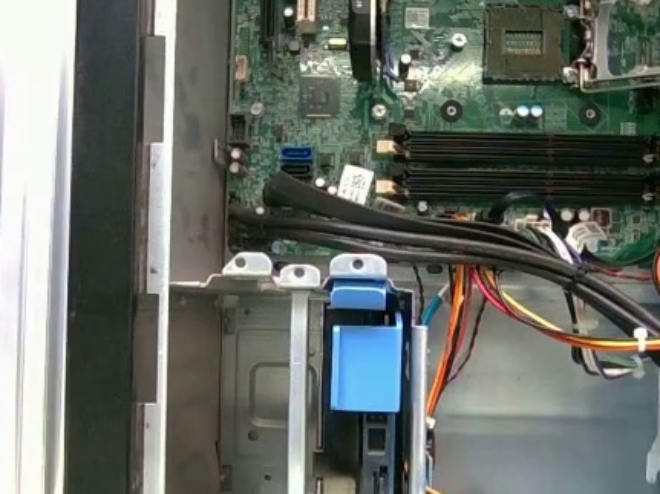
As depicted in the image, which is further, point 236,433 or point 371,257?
point 236,433

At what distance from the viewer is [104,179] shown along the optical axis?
0.586 ft

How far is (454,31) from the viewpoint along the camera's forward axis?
0.337 meters

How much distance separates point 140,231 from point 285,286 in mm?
45

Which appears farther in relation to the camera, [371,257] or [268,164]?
[268,164]

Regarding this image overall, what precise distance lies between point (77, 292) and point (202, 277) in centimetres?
11.8

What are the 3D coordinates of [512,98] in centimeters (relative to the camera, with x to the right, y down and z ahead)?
(9.9, -8.1, 33.1)

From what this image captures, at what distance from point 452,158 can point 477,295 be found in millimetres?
78

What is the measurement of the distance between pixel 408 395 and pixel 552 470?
0.184 metres

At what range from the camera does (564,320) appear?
1.091 feet

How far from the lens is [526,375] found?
1.091 ft

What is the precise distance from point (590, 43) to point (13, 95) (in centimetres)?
32.8

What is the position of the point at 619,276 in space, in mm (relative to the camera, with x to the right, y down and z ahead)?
(154, 15, 311)

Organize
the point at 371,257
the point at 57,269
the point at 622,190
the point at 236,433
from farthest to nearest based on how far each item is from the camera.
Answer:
the point at 57,269 → the point at 236,433 → the point at 622,190 → the point at 371,257

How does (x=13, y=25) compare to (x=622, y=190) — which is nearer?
(x=622, y=190)

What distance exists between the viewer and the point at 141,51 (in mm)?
185

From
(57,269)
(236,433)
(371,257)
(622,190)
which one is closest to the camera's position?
(371,257)

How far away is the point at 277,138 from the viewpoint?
33.7 centimetres

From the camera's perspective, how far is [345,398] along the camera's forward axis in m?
0.183

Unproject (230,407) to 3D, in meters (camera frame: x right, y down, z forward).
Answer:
(-0.056, 0.091, 0.339)

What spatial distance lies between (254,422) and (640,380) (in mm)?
220

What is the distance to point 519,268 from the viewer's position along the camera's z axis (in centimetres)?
26.3

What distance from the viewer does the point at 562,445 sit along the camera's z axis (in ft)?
1.072
